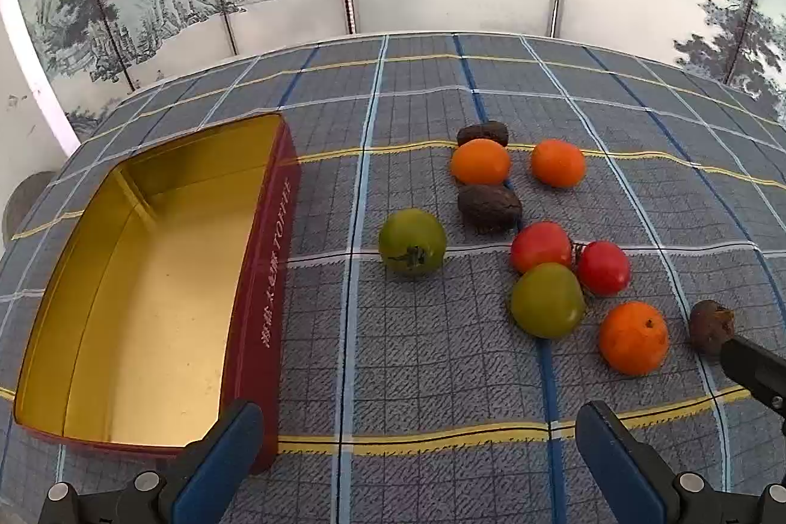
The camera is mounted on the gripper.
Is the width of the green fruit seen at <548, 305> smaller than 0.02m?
No
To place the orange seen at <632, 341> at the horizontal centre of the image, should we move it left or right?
Left
